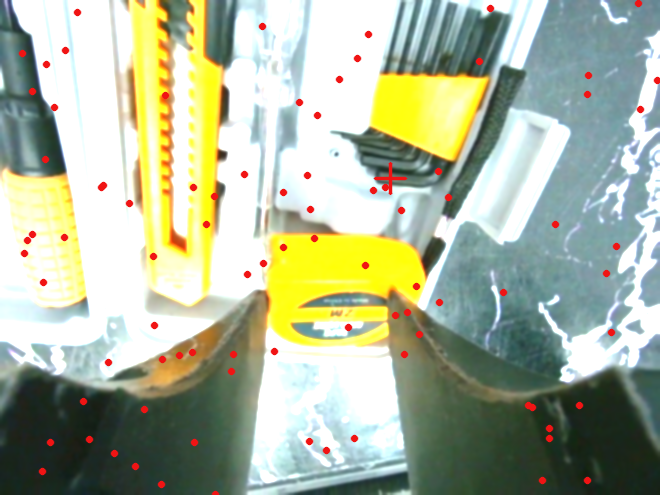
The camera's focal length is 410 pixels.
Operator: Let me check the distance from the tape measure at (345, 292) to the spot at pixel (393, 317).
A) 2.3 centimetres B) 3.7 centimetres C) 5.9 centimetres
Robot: A) 2.3 centimetres
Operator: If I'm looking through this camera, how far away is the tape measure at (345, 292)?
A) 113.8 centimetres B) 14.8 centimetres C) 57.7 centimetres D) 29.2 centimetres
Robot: B) 14.8 centimetres
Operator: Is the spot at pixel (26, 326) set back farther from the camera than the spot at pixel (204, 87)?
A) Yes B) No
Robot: A) Yes
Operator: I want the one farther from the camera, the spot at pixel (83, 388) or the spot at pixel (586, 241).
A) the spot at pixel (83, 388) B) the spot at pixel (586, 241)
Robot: B) the spot at pixel (586, 241)
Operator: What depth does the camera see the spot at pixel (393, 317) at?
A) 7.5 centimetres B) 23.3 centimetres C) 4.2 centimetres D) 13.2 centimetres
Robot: D) 13.2 centimetres
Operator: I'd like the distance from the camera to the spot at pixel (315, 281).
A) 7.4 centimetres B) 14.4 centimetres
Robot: B) 14.4 centimetres
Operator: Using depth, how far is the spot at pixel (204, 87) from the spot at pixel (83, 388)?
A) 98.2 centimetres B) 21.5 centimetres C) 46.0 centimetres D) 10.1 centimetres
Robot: D) 10.1 centimetres
